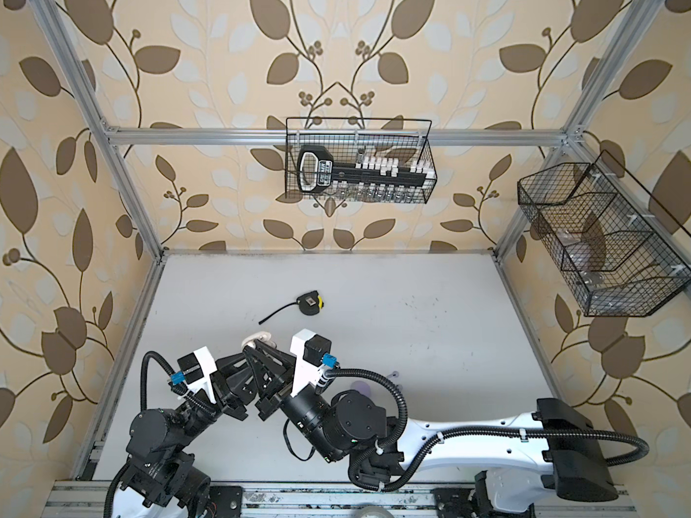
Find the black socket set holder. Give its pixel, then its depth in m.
(373, 178), 0.844 m
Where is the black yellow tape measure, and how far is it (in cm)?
(310, 303), 105.1 cm
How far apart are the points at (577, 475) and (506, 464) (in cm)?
6.8
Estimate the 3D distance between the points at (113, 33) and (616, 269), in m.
1.184
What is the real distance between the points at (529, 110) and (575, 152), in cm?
15.8
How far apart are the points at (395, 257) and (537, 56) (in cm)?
62.2
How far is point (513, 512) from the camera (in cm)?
60.5
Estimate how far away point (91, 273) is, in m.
0.904
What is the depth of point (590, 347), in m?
0.881
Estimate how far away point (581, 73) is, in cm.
83.1
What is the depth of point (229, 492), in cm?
76.4
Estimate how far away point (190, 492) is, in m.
0.645
